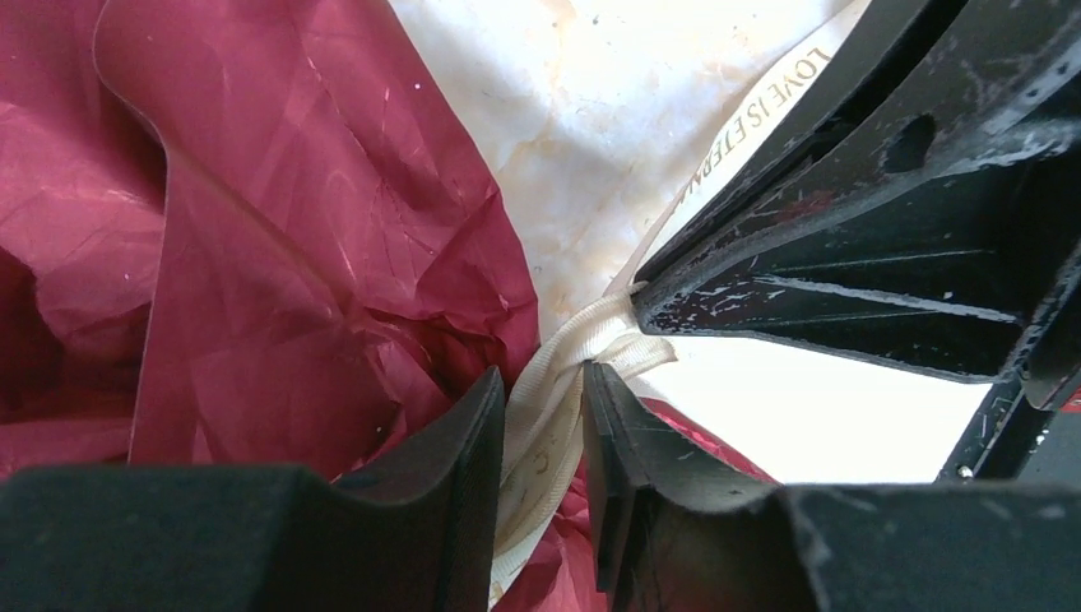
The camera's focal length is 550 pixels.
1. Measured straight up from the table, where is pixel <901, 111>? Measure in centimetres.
Roughly 14.1 cm.
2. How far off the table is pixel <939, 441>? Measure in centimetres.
Roughly 0.0 cm.
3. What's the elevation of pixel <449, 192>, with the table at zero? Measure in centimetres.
Roughly 4.9 cm.
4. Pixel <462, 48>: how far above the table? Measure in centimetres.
Roughly 0.0 cm.
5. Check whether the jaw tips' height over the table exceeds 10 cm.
No.
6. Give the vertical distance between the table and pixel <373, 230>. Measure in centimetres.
Roughly 4.7 cm.
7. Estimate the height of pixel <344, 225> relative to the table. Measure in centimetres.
Roughly 5.0 cm.
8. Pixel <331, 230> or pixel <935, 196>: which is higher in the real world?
Pixel <935, 196>.
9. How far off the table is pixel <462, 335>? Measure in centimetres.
Roughly 5.3 cm.
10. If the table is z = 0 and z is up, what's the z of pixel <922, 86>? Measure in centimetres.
Roughly 14.4 cm.
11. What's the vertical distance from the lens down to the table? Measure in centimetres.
Roughly 21.0 cm.
